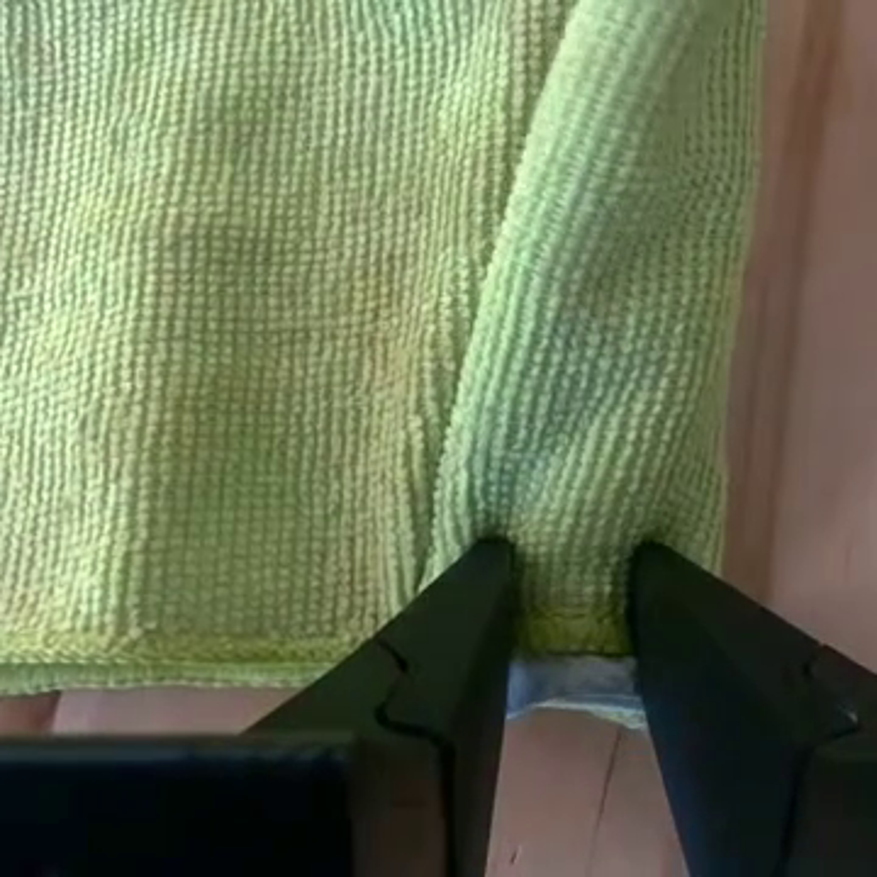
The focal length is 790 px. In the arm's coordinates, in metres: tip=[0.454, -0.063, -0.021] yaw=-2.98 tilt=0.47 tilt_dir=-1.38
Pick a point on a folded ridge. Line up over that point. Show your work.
Folded ridge: pixel (585, 500)
Spot straight below the gripper: (586, 583)
Gap right in the picture ≈ -0.001 m
Gap up in the picture ≈ 0.011 m
Picture right, in the arm's axes = (cos(yaw), sin(yaw)) = (cos(-2.98), sin(-2.98)) = (-0.987, -0.161)
Picture up, in the arm's axes = (-sin(yaw), cos(yaw)) = (0.161, -0.987)
Move = gap right × picture right + gap up × picture up = -0.001 × (-0.987, -0.161) + 0.011 × (0.161, -0.987) = (0.003, -0.011) m
New position = tip + move = (0.454, -0.063) + (0.003, -0.011) = (0.457, -0.074) m
Distance to move = √(0.003² + (-0.011)²) = 0.011 m
Lined up before the move (within 0.02 m)? 0.011 < 0.02, so yes
